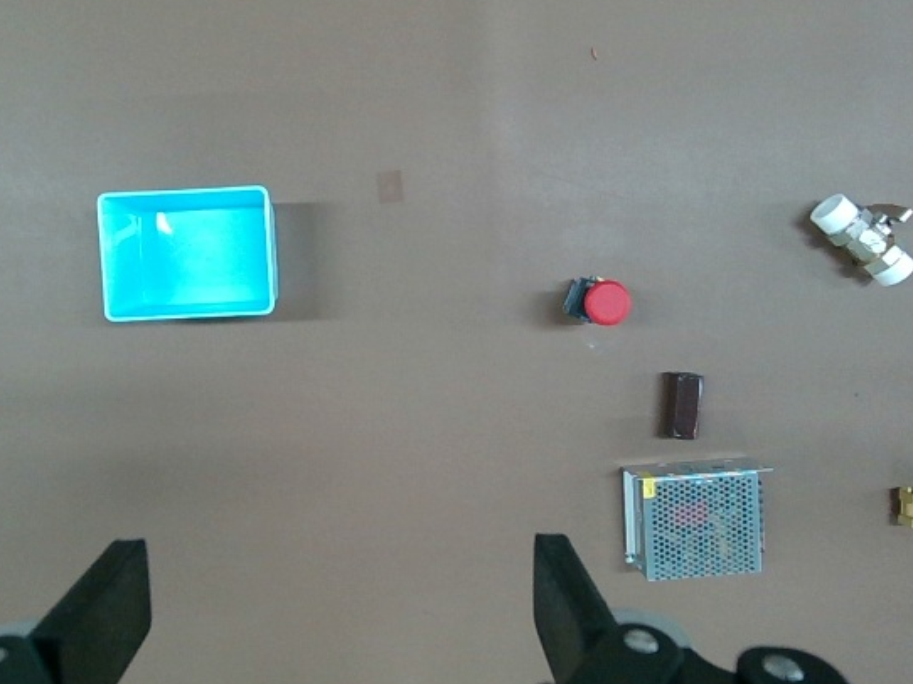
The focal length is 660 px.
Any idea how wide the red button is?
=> 39 mm.
